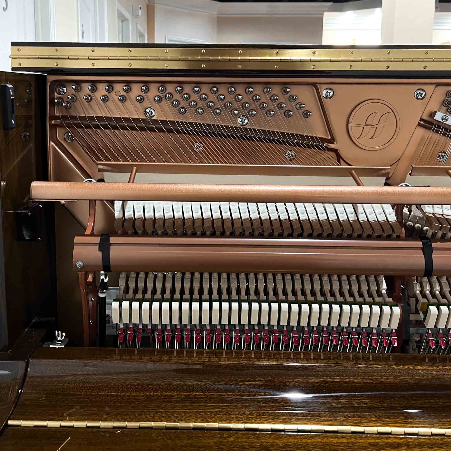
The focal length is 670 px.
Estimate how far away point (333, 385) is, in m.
0.876
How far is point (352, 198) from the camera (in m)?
0.894
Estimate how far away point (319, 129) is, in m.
1.034
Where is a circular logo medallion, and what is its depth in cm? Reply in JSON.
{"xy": [373, 125], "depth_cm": 102.5}
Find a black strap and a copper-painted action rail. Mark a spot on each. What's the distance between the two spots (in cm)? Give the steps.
Black strap: pixel (427, 256), depth ≈ 91.3 cm
Copper-painted action rail: pixel (243, 170), depth ≈ 103.8 cm
Offset across the image ≈ 27.8 cm
Depth offset = 103.8 − 91.3 = 12.5 cm
Total distance = √(offset across the image² + depth offset²) = √(27.8² + 12.5²) = 30.5 cm
